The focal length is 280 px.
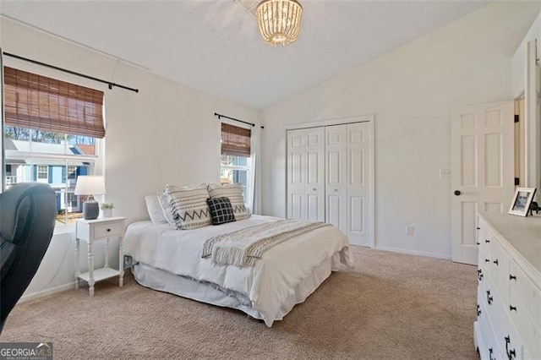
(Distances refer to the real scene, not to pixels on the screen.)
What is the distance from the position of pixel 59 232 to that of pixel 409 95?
466 centimetres

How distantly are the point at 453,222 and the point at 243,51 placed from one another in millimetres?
3531

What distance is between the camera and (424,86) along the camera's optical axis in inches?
154

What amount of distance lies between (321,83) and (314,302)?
363 cm

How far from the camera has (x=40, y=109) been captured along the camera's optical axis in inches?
100

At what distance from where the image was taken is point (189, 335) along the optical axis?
1.94 m

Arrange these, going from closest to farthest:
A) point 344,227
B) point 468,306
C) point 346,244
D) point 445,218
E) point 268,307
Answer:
point 268,307 < point 468,306 < point 346,244 < point 445,218 < point 344,227

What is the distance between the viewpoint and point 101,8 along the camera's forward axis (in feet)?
7.83

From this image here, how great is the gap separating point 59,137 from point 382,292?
11.6ft

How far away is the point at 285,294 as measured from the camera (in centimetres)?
209

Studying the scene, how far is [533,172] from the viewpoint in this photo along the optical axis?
2.21m

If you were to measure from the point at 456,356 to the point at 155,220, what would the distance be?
295 centimetres

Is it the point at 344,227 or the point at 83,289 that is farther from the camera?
the point at 344,227

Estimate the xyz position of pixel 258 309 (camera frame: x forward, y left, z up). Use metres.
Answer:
(1.95, 0.09, -0.92)

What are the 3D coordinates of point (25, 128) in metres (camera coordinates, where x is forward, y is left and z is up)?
(2.45, 2.18, 0.46)

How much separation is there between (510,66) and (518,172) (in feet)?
4.34

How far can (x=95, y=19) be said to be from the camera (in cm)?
249

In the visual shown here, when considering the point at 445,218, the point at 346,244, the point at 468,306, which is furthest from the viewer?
the point at 445,218

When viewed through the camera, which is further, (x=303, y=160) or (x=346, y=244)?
(x=303, y=160)

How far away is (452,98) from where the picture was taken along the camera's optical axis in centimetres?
373

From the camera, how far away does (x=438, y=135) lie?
383 centimetres

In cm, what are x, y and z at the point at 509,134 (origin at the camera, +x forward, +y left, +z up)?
(331, -287, 54)

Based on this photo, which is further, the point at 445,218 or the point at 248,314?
the point at 445,218
